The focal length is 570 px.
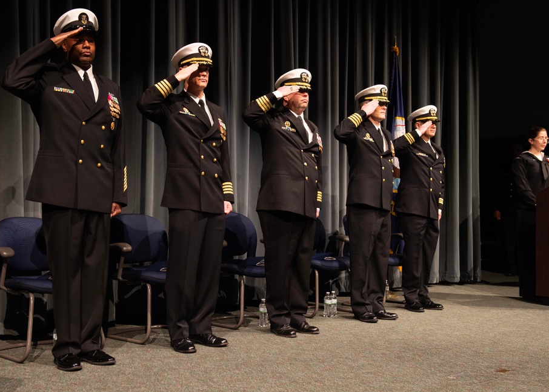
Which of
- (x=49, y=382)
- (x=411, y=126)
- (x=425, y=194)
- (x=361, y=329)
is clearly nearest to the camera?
(x=49, y=382)

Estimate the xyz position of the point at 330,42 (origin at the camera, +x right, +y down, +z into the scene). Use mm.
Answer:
(568, -1558, 5771)

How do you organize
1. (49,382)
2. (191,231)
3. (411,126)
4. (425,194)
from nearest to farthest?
(49,382), (191,231), (425,194), (411,126)

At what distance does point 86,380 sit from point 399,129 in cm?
415

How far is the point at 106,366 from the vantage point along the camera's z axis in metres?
2.86

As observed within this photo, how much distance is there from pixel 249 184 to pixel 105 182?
91.2 inches

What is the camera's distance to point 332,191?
18.6 feet

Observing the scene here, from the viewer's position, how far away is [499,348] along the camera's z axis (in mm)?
3403

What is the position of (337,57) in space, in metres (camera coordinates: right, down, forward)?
(0.64, -1.40, 5.78)

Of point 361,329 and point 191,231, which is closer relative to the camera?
point 191,231

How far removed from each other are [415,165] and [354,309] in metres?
1.33

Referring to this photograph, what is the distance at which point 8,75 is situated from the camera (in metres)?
2.68

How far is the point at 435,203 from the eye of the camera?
4.81m

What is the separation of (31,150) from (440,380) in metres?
2.92

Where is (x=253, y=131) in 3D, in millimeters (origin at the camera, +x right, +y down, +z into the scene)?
(-189, -581, 5164)

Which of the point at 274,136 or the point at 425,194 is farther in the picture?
the point at 425,194

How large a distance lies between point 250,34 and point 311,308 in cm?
248

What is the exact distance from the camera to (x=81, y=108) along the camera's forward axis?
9.29 ft

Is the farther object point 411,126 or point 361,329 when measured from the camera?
point 411,126

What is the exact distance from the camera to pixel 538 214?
5.21 metres

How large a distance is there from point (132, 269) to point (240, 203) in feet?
4.80

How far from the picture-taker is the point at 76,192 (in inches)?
109

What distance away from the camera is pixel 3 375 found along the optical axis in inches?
107
